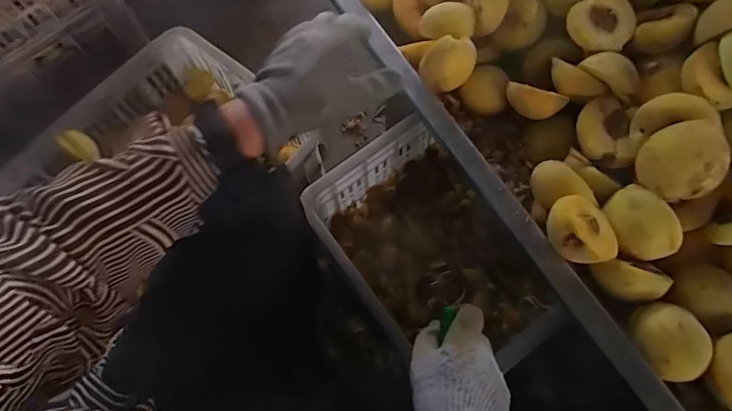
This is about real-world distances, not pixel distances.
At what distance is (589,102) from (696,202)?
5.84 inches

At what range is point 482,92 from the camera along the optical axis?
0.53 metres

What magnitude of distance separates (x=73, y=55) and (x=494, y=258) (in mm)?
857

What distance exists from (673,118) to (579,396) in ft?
1.73

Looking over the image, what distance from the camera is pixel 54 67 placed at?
0.85 m

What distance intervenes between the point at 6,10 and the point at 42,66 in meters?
0.12

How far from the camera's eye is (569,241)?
0.41 metres

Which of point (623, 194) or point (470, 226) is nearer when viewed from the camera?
point (623, 194)

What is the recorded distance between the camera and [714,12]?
44.3cm

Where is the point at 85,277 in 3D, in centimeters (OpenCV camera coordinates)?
(-19.4, 5.0, 31.0)

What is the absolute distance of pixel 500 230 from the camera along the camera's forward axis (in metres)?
0.71

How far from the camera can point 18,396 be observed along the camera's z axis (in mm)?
282

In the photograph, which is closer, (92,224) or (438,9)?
(92,224)

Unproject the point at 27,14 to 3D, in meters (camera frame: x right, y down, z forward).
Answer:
(-0.569, -0.322, 0.754)

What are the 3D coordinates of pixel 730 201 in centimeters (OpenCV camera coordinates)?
(34.8, -0.4, 42.8)

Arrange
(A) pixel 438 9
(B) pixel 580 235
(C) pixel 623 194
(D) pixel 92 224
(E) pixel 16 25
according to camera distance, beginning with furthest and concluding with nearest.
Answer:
(E) pixel 16 25 → (A) pixel 438 9 → (C) pixel 623 194 → (B) pixel 580 235 → (D) pixel 92 224

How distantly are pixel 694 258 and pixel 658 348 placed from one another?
0.371 ft

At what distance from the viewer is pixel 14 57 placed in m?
0.78

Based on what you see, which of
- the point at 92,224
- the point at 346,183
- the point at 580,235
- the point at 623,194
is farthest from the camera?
the point at 346,183

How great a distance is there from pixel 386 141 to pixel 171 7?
826mm

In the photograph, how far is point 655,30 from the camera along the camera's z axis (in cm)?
46.7

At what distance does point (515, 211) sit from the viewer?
0.45 meters

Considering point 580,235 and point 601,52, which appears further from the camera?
point 601,52
